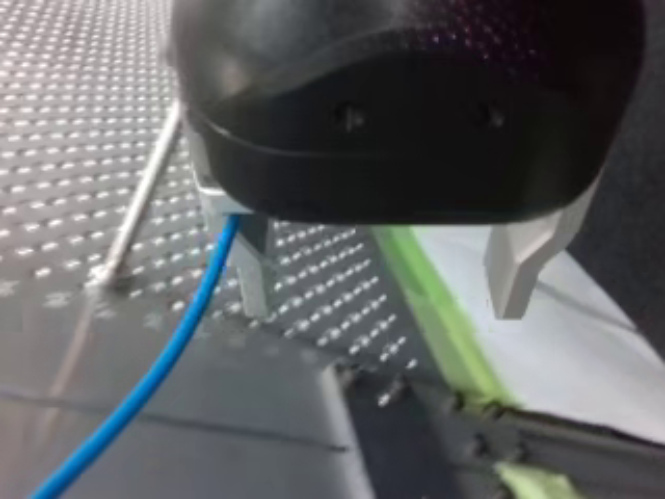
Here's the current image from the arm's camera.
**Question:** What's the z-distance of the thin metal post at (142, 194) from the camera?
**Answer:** It's 10.7 inches away.

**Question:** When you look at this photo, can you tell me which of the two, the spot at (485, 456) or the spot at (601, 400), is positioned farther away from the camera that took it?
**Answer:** The spot at (601, 400) is the farther one.

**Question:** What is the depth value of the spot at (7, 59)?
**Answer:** The camera is 16.8 inches from the spot at (7, 59).

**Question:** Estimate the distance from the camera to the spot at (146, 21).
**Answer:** It's 25.8 inches away.

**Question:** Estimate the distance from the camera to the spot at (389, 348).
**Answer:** That's 14.2 inches.

